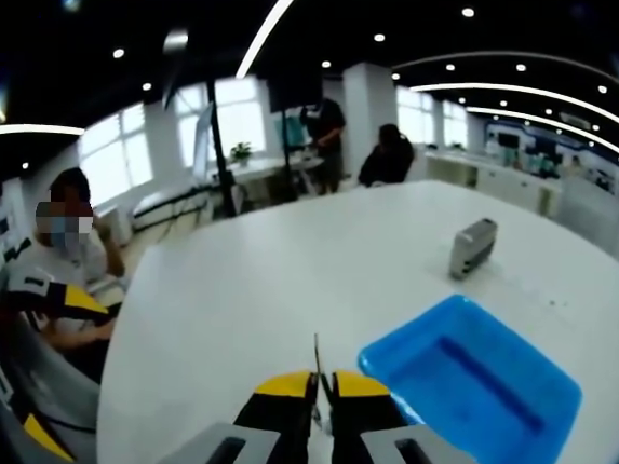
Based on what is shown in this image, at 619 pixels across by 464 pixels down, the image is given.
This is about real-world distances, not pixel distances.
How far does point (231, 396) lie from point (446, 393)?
0.191 meters

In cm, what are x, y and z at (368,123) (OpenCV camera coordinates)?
(95.2, -182.9, 341.5)

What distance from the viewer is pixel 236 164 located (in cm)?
281.1

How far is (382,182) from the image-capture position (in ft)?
6.058

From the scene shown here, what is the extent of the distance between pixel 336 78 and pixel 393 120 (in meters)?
1.446

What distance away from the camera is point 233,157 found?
9.150 feet

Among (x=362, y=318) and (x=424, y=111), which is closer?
(x=362, y=318)

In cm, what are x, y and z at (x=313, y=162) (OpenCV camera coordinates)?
(3.7, -67.2, 213.2)

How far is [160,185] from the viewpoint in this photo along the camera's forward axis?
3.613 m

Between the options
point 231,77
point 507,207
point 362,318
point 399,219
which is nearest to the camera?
point 362,318

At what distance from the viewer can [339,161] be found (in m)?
2.444

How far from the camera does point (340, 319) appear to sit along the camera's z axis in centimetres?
24.1

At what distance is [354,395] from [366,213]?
52.2cm

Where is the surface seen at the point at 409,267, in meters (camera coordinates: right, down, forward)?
(0.153, 0.051, 0.323)

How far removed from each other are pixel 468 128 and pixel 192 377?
255.82 inches

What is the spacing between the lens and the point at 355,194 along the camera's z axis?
0.741m

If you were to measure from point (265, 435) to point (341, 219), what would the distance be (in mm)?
508

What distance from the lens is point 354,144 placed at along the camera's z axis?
387.6 centimetres

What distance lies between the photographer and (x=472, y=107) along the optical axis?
401.6 centimetres

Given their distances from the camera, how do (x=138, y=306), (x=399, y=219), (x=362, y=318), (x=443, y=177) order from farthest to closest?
(x=443, y=177) → (x=399, y=219) → (x=138, y=306) → (x=362, y=318)

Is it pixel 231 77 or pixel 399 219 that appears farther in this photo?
pixel 231 77

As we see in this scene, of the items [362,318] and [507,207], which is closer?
[362,318]

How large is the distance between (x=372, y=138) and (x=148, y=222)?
440.5cm
